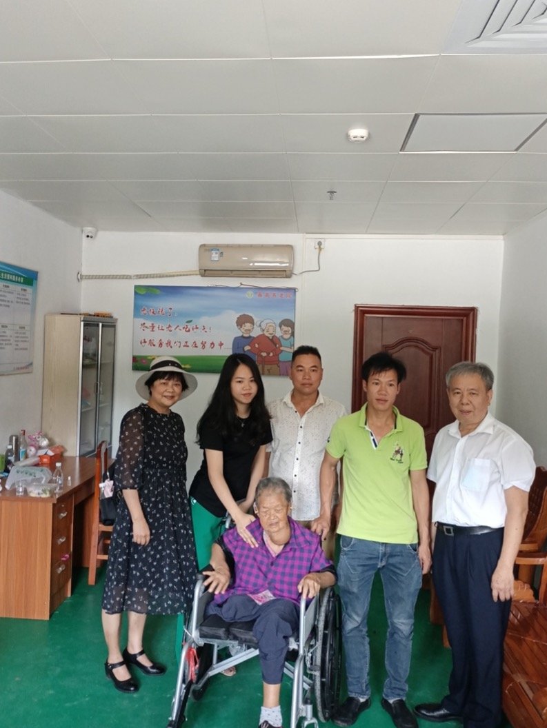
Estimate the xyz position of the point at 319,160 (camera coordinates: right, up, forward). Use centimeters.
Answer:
(23, 102, 287)

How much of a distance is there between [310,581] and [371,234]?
3196mm

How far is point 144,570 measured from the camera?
2.60m

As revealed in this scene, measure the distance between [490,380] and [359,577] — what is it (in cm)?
95

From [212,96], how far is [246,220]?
2187 millimetres

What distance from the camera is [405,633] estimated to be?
2399 mm

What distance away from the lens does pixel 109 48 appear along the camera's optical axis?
70.6 inches

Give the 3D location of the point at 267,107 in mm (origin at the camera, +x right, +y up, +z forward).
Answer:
(-23, 1005, 2220)

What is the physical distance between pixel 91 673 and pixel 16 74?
8.47ft

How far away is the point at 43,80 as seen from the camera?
6.65ft

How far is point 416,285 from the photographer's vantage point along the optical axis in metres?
4.74

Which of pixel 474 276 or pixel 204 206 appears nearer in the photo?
pixel 204 206

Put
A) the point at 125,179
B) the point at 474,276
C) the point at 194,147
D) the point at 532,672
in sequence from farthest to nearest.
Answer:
the point at 474,276 → the point at 125,179 → the point at 194,147 → the point at 532,672

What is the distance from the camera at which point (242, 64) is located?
1877 millimetres

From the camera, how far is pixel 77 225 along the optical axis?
15.1 feet

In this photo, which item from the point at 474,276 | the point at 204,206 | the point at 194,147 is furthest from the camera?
the point at 474,276

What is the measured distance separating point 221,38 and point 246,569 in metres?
1.94

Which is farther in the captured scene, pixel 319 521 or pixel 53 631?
pixel 53 631

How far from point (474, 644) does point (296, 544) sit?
0.76 m

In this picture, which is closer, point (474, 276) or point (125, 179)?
point (125, 179)

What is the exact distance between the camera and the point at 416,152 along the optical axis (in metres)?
2.73

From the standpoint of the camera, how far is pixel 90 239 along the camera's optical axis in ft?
15.9

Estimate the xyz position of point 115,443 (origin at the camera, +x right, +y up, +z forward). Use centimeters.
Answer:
(-137, -69, 492)
